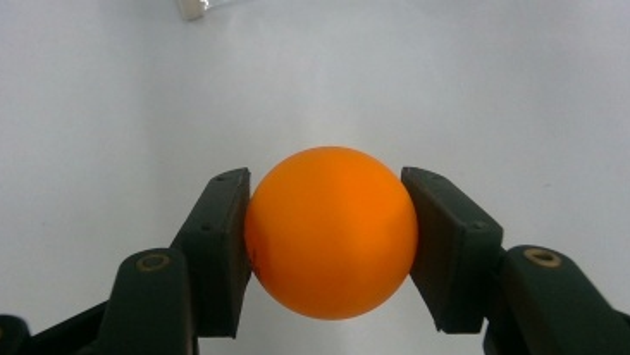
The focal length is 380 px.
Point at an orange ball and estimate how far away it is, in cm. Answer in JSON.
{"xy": [331, 230], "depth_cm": 7.7}
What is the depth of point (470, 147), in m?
0.196
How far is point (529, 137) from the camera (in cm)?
19.7
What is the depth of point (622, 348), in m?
0.051
